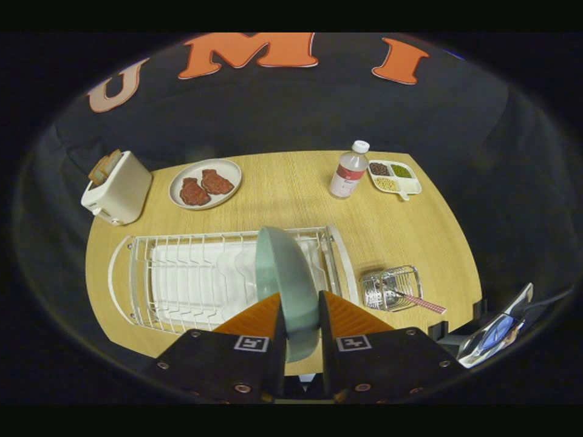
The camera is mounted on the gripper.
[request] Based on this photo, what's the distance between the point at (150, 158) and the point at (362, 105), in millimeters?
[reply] 679 mm.
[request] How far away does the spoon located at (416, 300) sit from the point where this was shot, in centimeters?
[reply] 25.4 cm.
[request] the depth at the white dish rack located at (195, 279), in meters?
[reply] 0.363 m.
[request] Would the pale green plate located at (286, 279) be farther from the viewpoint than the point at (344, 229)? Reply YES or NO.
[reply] NO.
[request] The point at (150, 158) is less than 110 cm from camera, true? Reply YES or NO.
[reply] YES.
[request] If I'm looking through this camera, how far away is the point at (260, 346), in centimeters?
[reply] 6.8 cm.
